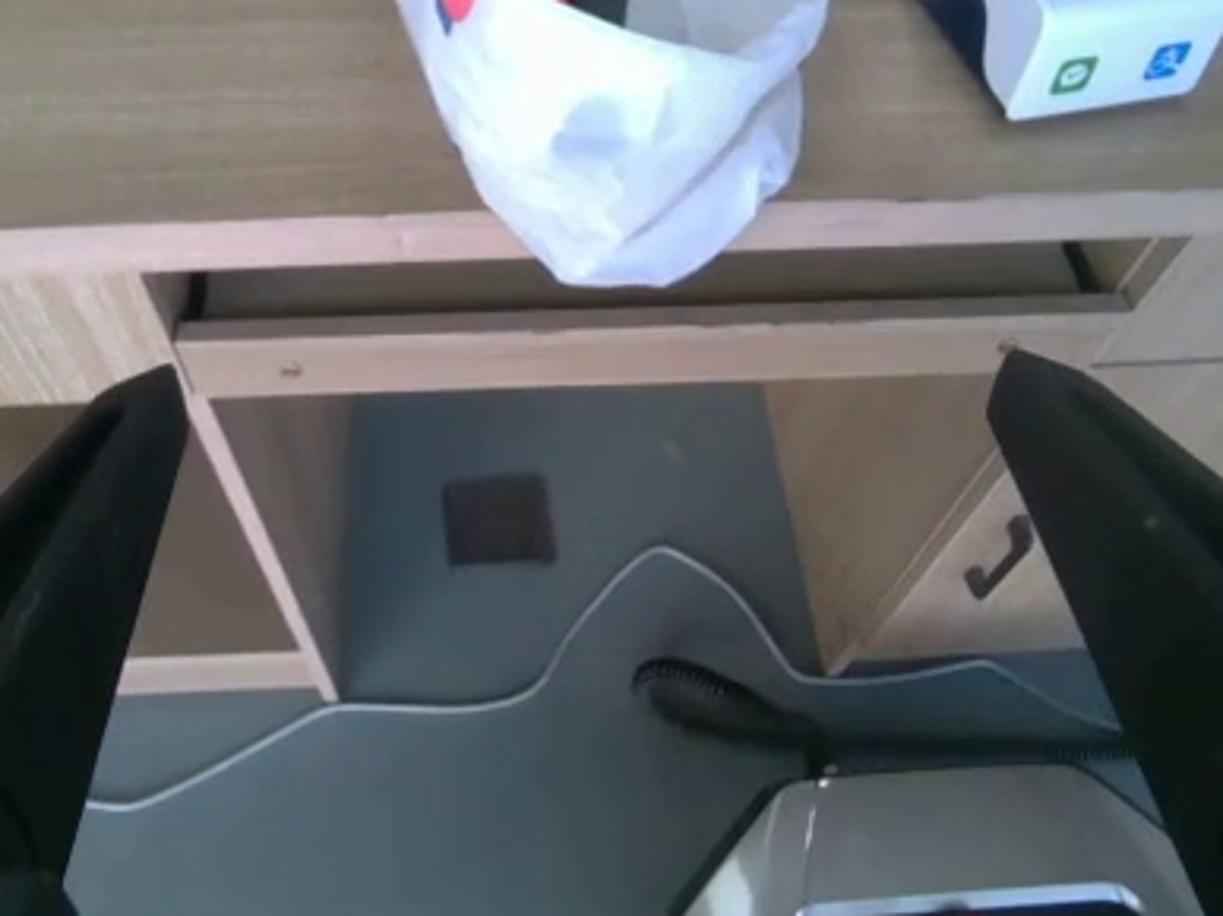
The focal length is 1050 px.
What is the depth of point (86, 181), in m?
0.449
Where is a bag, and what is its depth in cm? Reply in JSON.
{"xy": [624, 131], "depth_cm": 36.1}
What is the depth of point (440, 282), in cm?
54.0
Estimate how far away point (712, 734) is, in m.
1.023
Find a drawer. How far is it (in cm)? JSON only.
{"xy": [33, 339], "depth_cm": 51.8}
